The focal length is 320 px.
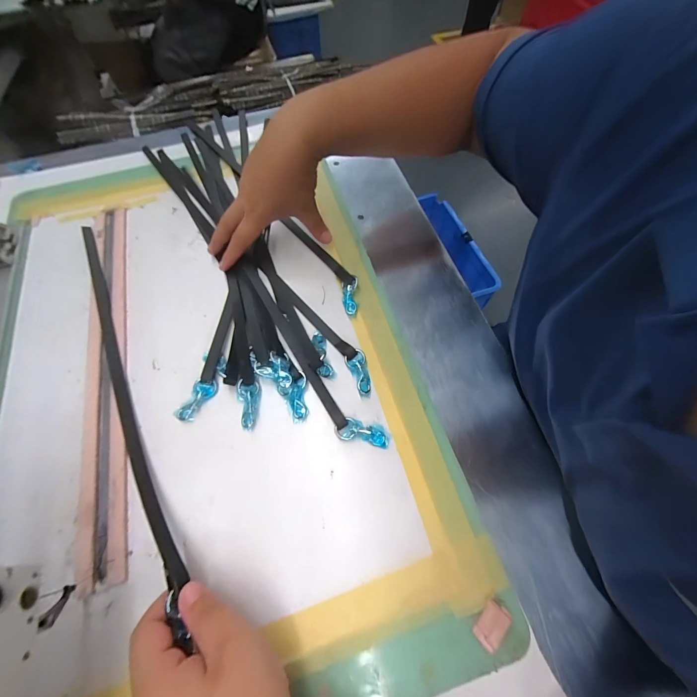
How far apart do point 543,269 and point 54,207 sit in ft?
2.168

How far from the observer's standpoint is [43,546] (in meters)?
0.286

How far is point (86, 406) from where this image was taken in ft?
1.119

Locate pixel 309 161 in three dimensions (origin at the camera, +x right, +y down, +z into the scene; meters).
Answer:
(-0.042, -0.201, 0.340)

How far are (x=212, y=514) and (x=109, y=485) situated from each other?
110 millimetres

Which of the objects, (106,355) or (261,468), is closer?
(261,468)

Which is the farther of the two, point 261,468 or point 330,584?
point 261,468

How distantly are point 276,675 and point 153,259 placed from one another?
45.6 centimetres

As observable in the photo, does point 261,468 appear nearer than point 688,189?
No

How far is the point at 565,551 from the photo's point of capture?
28.4 centimetres

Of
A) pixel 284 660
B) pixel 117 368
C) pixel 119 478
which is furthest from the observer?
pixel 117 368

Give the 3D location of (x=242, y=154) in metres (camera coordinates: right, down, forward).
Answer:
(-0.173, -0.317, 0.516)

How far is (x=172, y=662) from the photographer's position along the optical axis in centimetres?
20.1

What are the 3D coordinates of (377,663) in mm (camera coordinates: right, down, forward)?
(22, 246, 247)

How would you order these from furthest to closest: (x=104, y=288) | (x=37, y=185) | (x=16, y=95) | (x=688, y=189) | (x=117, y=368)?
(x=16, y=95) → (x=37, y=185) → (x=104, y=288) → (x=117, y=368) → (x=688, y=189)

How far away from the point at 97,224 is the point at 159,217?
85 millimetres

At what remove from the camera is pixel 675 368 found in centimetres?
17.6

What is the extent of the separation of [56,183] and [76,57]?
1.001 m

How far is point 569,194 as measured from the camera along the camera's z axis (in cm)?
24.2

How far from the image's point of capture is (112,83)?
1.509 meters

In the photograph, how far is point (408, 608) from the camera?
0.853 feet

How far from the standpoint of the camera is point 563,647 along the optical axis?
245 millimetres

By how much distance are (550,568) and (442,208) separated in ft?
3.760
